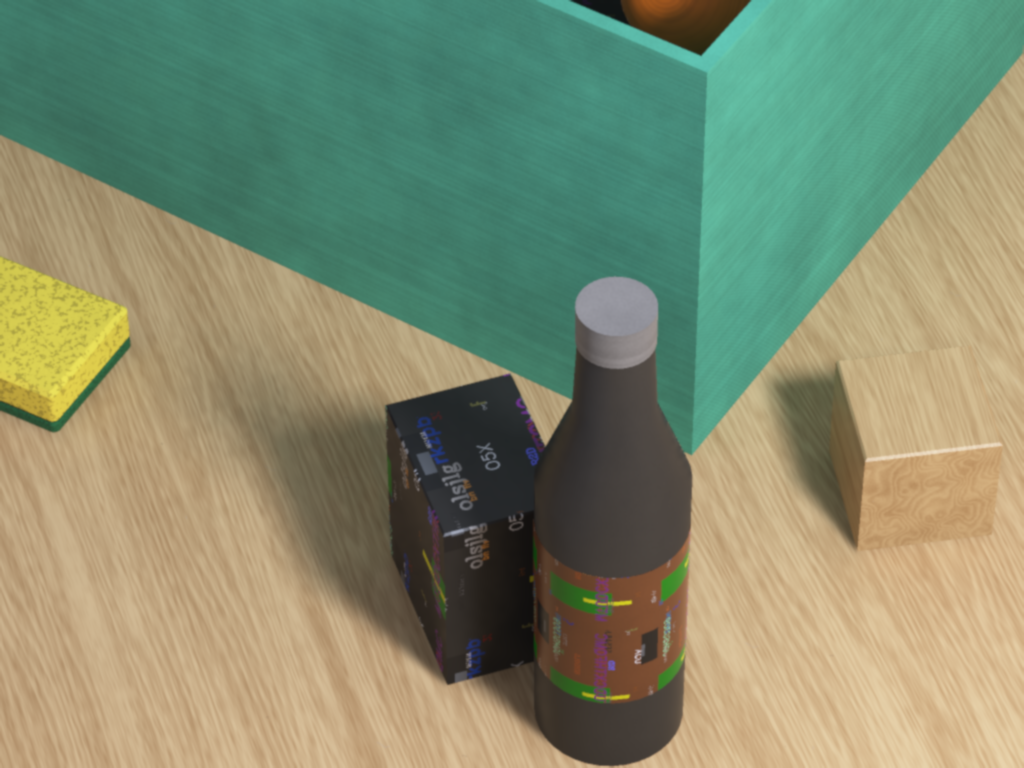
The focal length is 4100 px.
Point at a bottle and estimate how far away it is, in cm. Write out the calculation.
Location: (611, 544)
Edge pixels: (534, 521), (690, 521)
Apparent size = 690 − 534 = 156 px
Real size ≈ 5.9 cm
Depth = focal length × real size / apparent size = 4100 × 5.9 / 156 = 155.1 cm
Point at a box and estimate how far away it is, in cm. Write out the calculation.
Location: (466, 522)
Edge pixels: (463, 385), (474, 677)
Apparent size = √((474 − 463)² + (677 − 385)²) = 292 px
Real size ≈ 11.9 cm
Depth = focal length × real size / apparent size = 4100 × 11.9 / 292 = 167.1 cm
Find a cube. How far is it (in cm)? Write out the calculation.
Location: (914, 448)
Edge pixels: (904, 353), (927, 542)
Apparent size = √((927 − 904)² + (542 − 353)²) = 190 px
Real size ≈ 7.9 cm
Depth = focal length × real size / apparent size = 4100 × 7.9 / 190 = 170.5 cm
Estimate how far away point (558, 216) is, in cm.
169.1
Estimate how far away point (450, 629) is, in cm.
163.3
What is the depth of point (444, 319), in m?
1.780
